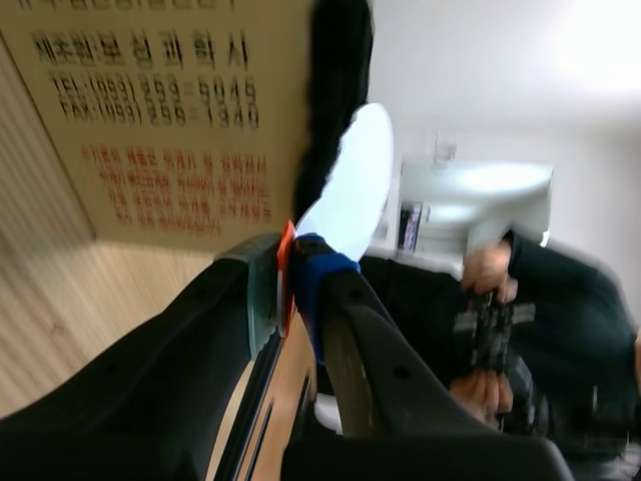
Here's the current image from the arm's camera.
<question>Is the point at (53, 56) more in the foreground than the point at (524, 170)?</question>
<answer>Yes</answer>
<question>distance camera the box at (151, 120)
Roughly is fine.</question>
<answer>The z-distance from the camera to the box at (151, 120) is 128 millimetres.</answer>
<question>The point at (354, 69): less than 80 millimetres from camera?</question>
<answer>No</answer>
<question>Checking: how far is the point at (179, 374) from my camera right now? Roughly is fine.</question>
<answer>Measured from the camera, the point at (179, 374) is 65 millimetres away.</answer>
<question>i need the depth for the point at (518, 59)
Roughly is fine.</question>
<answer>The picture puts the point at (518, 59) at a depth of 1584 millimetres.</answer>
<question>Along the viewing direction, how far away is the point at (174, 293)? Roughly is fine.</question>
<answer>Relative to the camera, the point at (174, 293) sits at a depth of 241 millimetres.</answer>
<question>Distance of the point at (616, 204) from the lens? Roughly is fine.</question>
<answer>The point at (616, 204) appears at a camera distance of 2105 millimetres.</answer>
